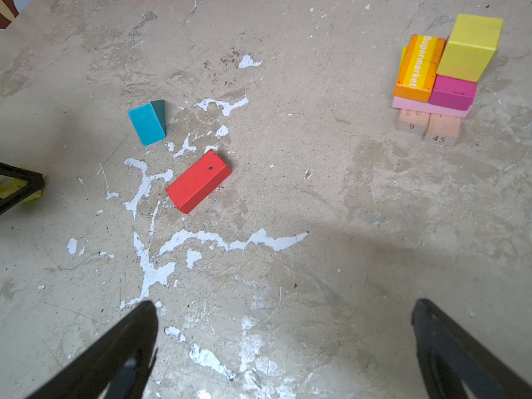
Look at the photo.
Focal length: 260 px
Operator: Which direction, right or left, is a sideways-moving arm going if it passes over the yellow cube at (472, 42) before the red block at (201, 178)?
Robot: Left
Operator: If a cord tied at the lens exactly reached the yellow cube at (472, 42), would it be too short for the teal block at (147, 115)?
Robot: Yes
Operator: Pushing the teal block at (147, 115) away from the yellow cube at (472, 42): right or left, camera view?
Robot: Left
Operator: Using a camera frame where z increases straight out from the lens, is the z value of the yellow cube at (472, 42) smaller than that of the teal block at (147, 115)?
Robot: Yes
